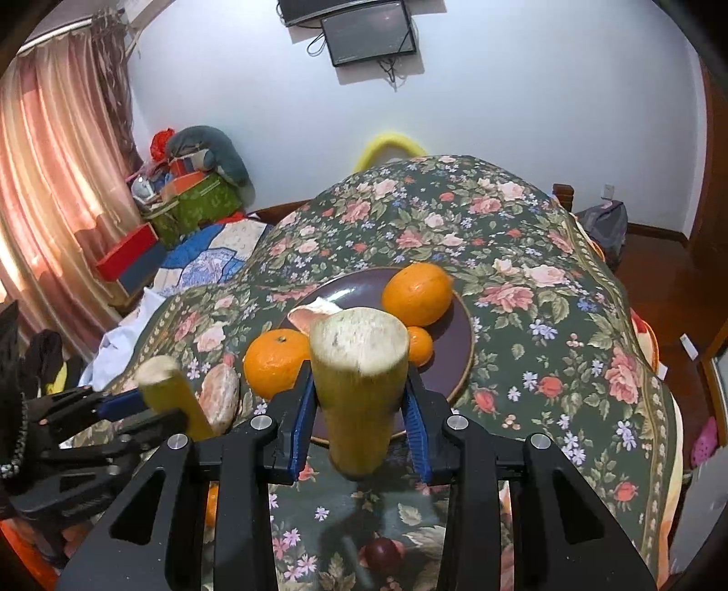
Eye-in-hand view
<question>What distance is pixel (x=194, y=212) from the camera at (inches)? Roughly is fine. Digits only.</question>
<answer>51</answer>
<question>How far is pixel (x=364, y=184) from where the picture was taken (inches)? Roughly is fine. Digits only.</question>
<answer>23</answer>
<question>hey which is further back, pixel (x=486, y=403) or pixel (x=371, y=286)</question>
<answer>pixel (x=371, y=286)</answer>
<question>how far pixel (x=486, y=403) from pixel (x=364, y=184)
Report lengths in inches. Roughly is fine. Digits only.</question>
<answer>20</answer>
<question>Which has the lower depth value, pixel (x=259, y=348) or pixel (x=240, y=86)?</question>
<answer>pixel (x=259, y=348)</answer>
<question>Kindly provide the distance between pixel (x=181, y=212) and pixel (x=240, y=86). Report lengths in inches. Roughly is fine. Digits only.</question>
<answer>31</answer>
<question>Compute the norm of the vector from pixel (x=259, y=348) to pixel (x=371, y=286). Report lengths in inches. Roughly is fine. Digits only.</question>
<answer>6</answer>
